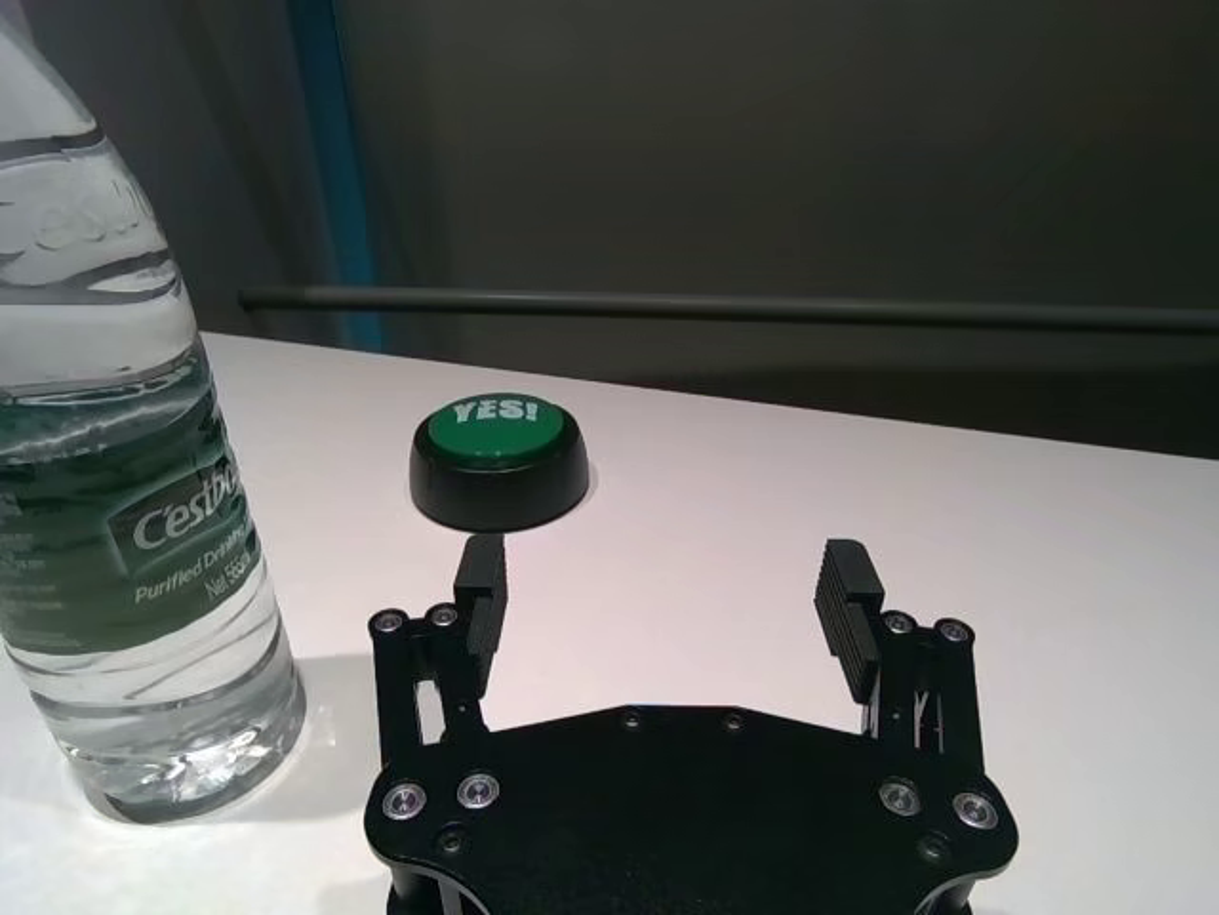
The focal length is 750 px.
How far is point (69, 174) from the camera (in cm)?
14.5
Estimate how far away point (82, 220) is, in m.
0.147
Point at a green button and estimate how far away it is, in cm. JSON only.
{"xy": [499, 464], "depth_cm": 32.9}
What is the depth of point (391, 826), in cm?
9.9
